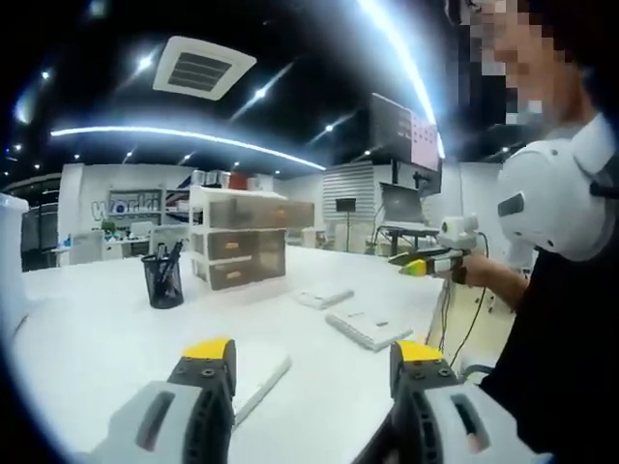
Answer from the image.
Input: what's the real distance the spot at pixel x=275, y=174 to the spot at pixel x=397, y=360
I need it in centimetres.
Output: Estimated: 644.6 cm.
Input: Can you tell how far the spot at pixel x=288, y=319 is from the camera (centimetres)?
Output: Maybe 32.3 cm.
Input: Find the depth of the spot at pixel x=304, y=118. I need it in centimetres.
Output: The camera is 308.0 cm from the spot at pixel x=304, y=118.
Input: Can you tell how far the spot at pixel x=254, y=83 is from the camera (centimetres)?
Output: Maybe 198.4 cm.
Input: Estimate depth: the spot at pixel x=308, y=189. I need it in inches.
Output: I'd estimate 229.8 in.
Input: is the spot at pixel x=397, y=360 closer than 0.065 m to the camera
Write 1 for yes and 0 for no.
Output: 0
